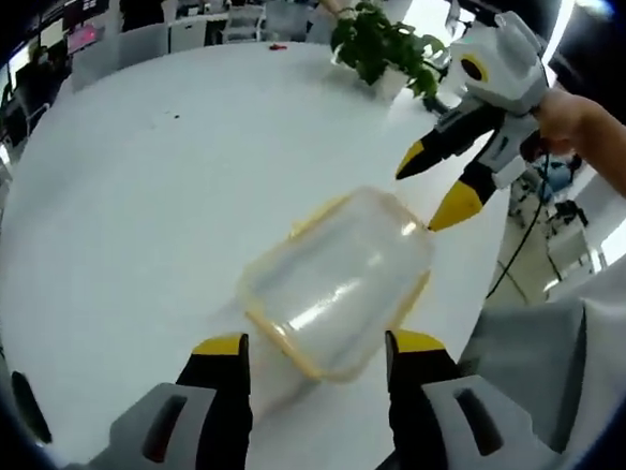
- Where along the depth axis is the spot at pixel column 220, row 305, counting from the camera?
A: 5.8 cm
B: 20.0 cm
C: 10.8 cm
- B
- Could you work out the distance between the spot at pixel column 233, row 58 and the spot at pixel column 327, row 243?
A: 40.5 cm
B: 125.7 cm
C: 221.7 cm
D: 71.3 cm
- D
- Less than 20 cm between the lens and the spot at pixel column 264, row 203?
A: Yes
B: No
- B
- Depth estimate for the spot at pixel column 140, row 179, please.
A: 24.5 cm
B: 38.5 cm
- A
- Can you see whether the spot at pixel column 402, row 247 or the spot at pixel column 233, row 58 is farther from the camera?
A: the spot at pixel column 402, row 247
B: the spot at pixel column 233, row 58
- B
- Camera distance of the spot at pixel column 327, row 243?
A: 26.7 cm
B: 16.4 cm
- A
- How far does the camera sit from the spot at pixel column 166, row 78?
A: 41.3 cm
B: 92.6 cm
C: 27.6 cm
D: 61.9 cm
- A
